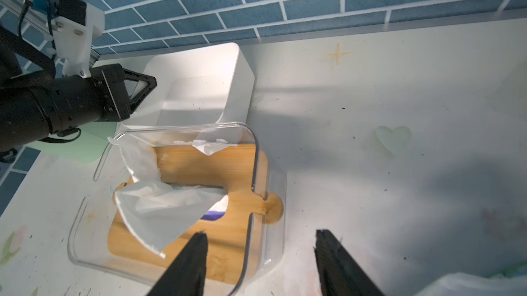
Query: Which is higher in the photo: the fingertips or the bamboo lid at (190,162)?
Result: The bamboo lid at (190,162)
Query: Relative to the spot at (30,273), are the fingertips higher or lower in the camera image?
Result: Higher
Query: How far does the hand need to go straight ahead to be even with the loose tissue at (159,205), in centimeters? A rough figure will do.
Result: 6 cm
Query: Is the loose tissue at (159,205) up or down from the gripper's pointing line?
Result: Down
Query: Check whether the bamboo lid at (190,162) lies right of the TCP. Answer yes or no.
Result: No
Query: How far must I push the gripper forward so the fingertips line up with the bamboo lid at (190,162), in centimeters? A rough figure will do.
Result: 11 cm
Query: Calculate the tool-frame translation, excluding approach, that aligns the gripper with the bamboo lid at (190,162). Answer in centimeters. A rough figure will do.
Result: Left by 7 cm; down by 4 cm
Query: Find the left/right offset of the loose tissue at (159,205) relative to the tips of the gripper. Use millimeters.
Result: Left by 80 mm
